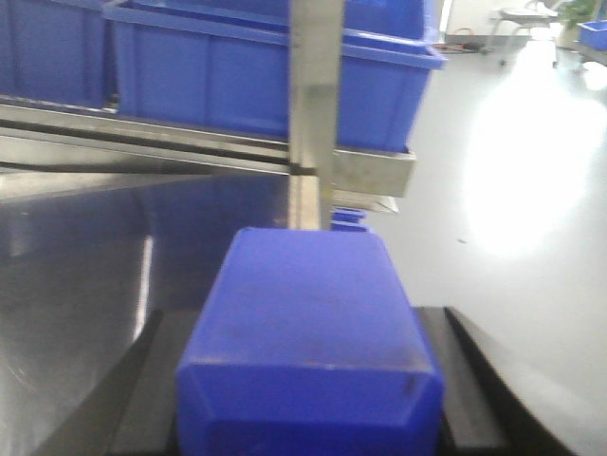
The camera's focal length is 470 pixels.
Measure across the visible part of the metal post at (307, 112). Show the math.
Physical span: about 6.3 cm
Opposite edges: (290, 112), (336, 114)
Span in the image = sqrt((336 - 290)^2 + (114 - 112)^2) = 46 px
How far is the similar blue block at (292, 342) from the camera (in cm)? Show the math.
Physical span: about 3.9 cm
Opposite edges: (189, 342), (427, 342)
Span in the image = 427 - 189 = 238 px
Distance = focal length * physical span / span in the image = 470 * 3.9 / 238 = 7.7 cm
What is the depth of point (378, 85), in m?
0.696
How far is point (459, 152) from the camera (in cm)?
265.0
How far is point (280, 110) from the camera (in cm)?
71.2
